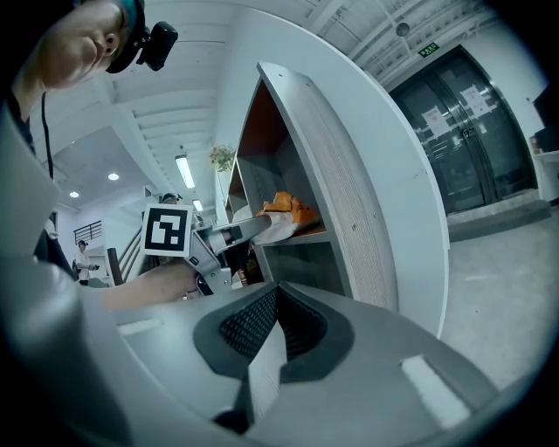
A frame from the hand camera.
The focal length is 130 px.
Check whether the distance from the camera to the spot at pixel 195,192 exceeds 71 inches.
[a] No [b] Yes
b
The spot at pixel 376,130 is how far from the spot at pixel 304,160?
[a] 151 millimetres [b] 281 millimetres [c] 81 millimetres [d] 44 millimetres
a
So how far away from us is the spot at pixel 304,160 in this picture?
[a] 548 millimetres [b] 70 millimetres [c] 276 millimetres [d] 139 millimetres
d
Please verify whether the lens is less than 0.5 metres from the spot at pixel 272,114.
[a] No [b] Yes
b
